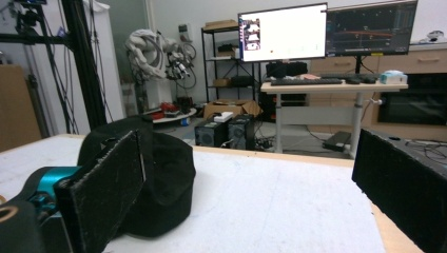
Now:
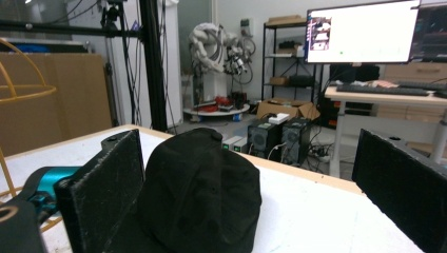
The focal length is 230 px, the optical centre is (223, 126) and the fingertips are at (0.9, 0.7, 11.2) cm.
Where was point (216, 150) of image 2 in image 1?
[147, 129]
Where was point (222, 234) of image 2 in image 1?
[156, 198]
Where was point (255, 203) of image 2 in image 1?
[189, 174]
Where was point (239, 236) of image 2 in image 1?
[174, 200]
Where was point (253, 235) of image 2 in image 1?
[190, 201]
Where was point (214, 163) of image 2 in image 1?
[145, 140]
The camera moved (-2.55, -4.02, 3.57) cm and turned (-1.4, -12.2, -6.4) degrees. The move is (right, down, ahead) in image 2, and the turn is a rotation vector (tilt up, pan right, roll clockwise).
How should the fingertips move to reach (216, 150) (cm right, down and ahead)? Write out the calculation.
Match in image 1: (147, 129)
Lens distortion: small
Without the rotation = (147, 129) rotated by (1.4, 12.2, 6.4) degrees = (199, 118)
Disparity in y = 118 - 150 = -32 px
Pixels from centre = 118 - 126 = -8 px
Depth = (focal length × move down - pixels from centre × move ahead) / disparity = (230 × (-4.02) - (-8) × 3.57) / (-32) = (-924.6 - (-28.56)) / (-32) = -896.04 / (-32) = 28.0 cm
Right of the camera = (x - centre x) × depth / focal length = (216 - 223) × 28.0 / 230 = -0.9 cm
Down from the camera = (y - centre y) × depth / focal length = (150 - 126) × 28.0 / 230 = 2.9 cm
Offset = (right, down, depth) - fingertips = (-0.9, 2.9, 28.0) - (0.9, 0.7, 11.2) = (-1.8, 2.2, 16.8) cm
Is that point where the fingertips would close? no
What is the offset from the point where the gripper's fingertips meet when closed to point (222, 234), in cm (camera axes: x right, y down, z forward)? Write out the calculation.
Match in image 1: (156, 198)
Lens distortion: small
Without the rotation = (156, 198) rotated by (1.4, 12.2, 6.4) degrees = (200, 184)
Disparity in y = 184 - 234 = -50 px
Pixels from centre = 184 - 126 = 58 px
Depth = (focal length × move down - pixels from centre × move ahead) / disparity = (230 × (-4.02) - 58 × 3.57) / (-50) = (-924.6 - 207.06) / (-50) = -1131.66 / (-50) = 22.6 cm
Right of the camera = (x - centre x) × depth / focal length = (222 - 223) × 22.6 / 230 = -0.1 cm
Down from the camera = (y - centre y) × depth / focal length = (234 - 126) × 22.6 / 230 = 10.6 cm
Offset = (right, down, depth) - fingertips = (-0.1, 10.6, 22.6) - (0.9, 0.7, 11.2) = (-1.0, 9.9, 11.4) cm
Is that point where the fingertips would close? no
